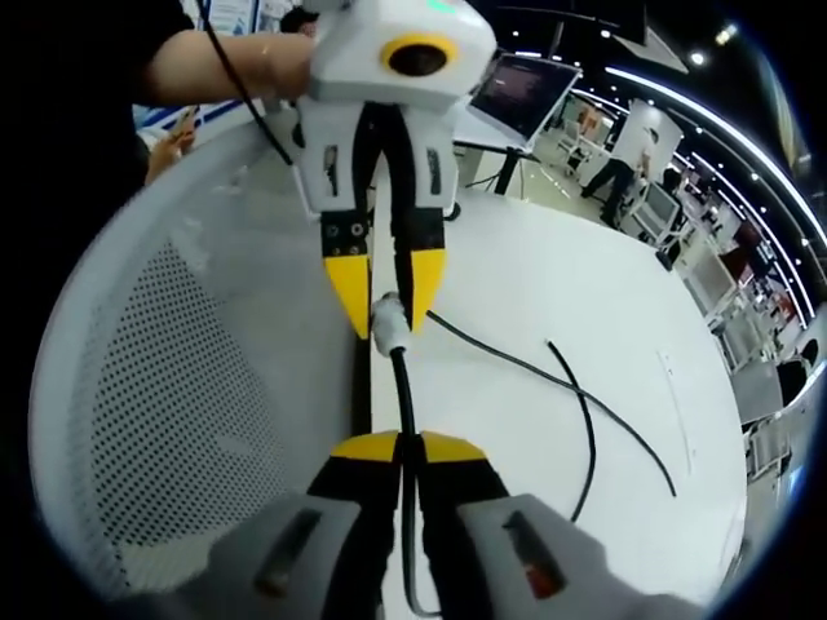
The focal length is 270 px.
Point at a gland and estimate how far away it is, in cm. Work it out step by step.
Pixel: (387, 320)
Edges: (373, 329), (405, 320)
Span in pixels = √((405 − 373)² + (329 − 320)²) = 33 px
Real span ≈ 1.7 cm
Depth = focal length × real span / span in pixels = 270 × 1.7 / 33 = 13.9 cm
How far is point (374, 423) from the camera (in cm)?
24.9
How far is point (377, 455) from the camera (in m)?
0.08
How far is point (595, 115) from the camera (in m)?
3.27
